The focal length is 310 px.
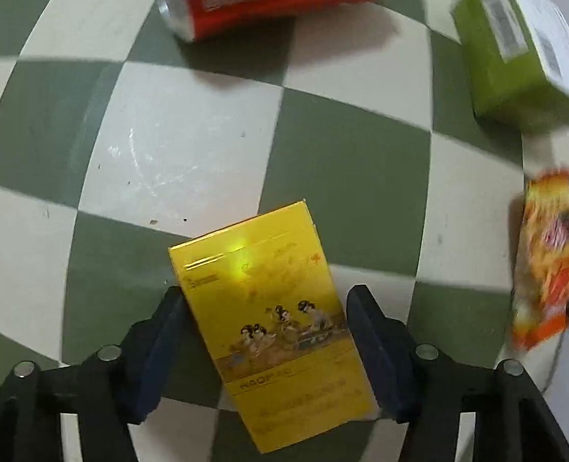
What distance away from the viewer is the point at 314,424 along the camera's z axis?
0.372ft

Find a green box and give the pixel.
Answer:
(520, 52)

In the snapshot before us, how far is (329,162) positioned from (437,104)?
71 mm

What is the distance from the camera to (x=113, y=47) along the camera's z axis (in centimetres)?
11.4

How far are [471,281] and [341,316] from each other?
7.4 cm

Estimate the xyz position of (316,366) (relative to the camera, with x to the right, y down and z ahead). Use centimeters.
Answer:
(1.3, 5.3, 11.5)

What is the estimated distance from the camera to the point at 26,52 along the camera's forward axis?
10.6 centimetres

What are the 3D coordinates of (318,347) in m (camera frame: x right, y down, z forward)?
(0.014, 0.045, 0.115)

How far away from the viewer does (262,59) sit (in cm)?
12.5

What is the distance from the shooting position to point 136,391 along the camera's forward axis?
0.062 m

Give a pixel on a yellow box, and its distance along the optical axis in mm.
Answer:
(273,322), 114 mm

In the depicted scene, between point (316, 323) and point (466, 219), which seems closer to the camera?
point (316, 323)

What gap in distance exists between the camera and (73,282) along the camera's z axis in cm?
11.0

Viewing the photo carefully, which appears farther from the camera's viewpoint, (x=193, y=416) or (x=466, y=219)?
(x=466, y=219)

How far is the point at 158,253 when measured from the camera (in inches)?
4.58

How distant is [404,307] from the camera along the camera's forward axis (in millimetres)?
130

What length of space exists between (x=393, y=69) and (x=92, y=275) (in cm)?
16.8

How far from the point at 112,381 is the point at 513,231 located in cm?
19.1
